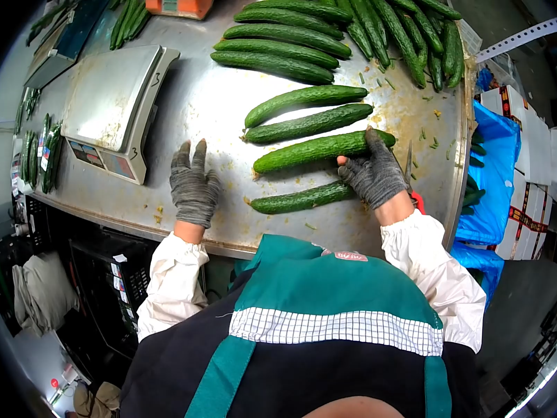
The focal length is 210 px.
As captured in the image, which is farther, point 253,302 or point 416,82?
point 416,82

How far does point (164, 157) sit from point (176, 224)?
20.3 centimetres

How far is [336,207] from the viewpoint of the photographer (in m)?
0.418

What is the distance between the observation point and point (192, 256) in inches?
11.93

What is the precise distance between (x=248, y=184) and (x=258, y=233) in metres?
0.100

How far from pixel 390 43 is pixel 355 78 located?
5.77 inches

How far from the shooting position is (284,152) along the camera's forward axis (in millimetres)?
328

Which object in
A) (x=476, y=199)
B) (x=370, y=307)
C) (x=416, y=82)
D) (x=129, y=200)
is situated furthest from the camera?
(x=476, y=199)

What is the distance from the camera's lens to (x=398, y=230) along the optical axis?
27.0 cm

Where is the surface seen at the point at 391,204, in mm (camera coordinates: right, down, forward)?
(159, -7, 271)

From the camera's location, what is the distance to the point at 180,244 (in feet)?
1.000

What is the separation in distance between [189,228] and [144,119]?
251 millimetres

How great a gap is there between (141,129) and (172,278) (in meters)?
0.294

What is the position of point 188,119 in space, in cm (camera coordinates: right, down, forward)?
(-19.7, -19.3, 40.7)

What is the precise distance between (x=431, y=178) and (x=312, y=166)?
274 millimetres

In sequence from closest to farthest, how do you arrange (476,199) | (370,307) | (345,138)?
1. (370,307)
2. (345,138)
3. (476,199)

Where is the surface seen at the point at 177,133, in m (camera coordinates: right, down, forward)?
(-0.225, -0.165, 0.416)

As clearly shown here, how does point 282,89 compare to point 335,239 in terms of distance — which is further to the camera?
point 335,239

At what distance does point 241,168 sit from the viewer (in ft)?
1.371

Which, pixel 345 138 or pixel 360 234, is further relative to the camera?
pixel 360 234

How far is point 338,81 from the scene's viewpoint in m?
0.366

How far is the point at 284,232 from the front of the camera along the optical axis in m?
0.432

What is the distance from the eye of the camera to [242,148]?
1.349ft
